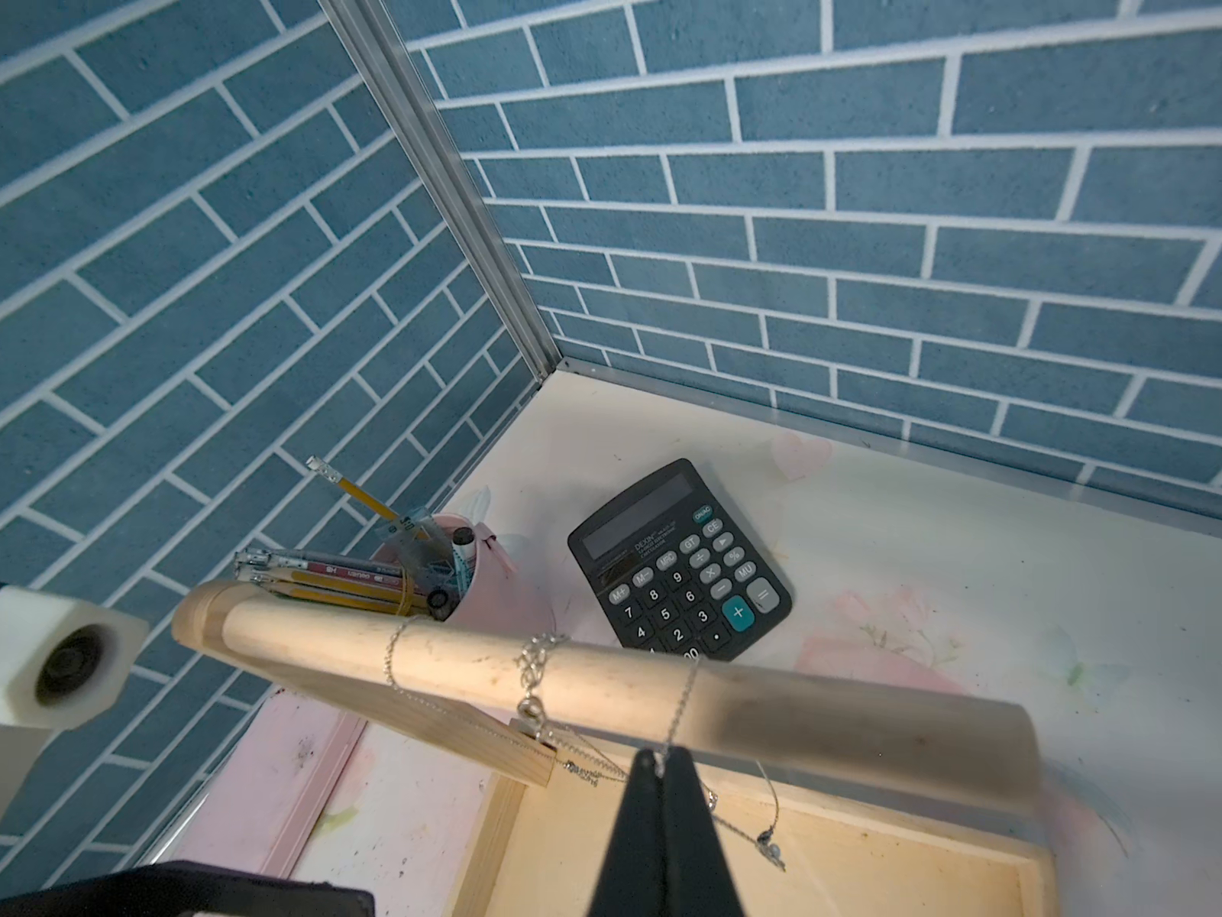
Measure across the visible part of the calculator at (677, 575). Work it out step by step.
Actual size ≈ 12.0 cm
Edges: (611, 625), (740, 528)
Size in pixels = √((740 - 611)² + (625 - 528)²) = 161 px
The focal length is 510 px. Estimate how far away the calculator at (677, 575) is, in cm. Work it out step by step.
Depth = focal length × actual size / size in pixels = 510 × 12.0 / 161 = 38.0 cm
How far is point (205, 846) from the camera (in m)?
0.363
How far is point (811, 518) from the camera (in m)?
0.412
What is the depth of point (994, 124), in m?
0.260
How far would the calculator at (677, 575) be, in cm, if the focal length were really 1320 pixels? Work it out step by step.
Depth = focal length × actual size / size in pixels = 1320 × 12.0 / 161 = 98.4 cm
